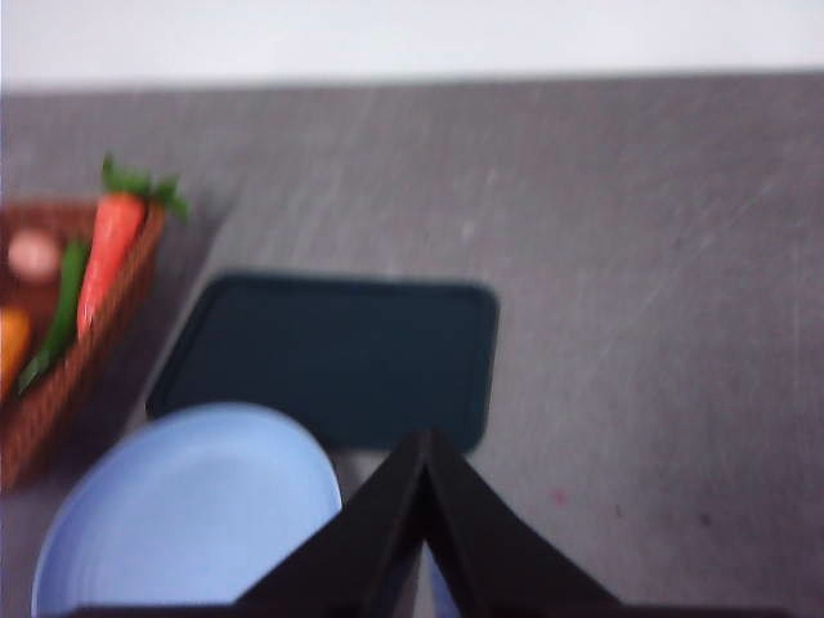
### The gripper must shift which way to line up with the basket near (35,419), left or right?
left

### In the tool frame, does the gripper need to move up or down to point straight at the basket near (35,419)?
down

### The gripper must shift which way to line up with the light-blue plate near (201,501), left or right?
left

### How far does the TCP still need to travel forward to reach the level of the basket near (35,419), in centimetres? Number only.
24.3

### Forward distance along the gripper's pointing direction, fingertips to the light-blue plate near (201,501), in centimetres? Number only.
23.5

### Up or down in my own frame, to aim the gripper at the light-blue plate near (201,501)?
down

